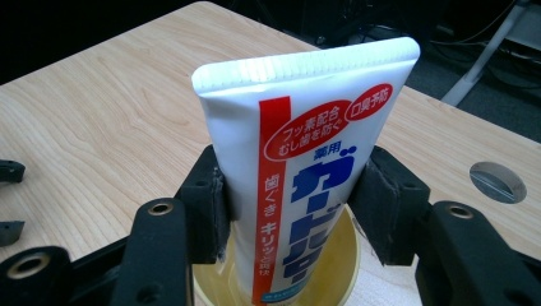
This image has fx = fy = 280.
Seen from the camera, the toothpaste tube at (300, 140) lies at a depth of 6.6 cm.
The camera sees point (357, 18) at a depth of 158.0 cm.
In the depth comparison of point (101, 52) and point (482, 93), the closer one is point (101, 52).
In this image, the depth of point (373, 199) is roughly 8.4 cm.
How much farther point (54, 120) is than point (74, 200) from the camera: 6.8 cm.
Point (406, 58) has a depth from the camera of 6.3 cm.
The actual distance between point (54, 120) and the toothpaste tube at (300, 140) is close to 37.9 cm.
The straight-line distance between point (357, 18) and point (482, 93) is 76.0 cm.
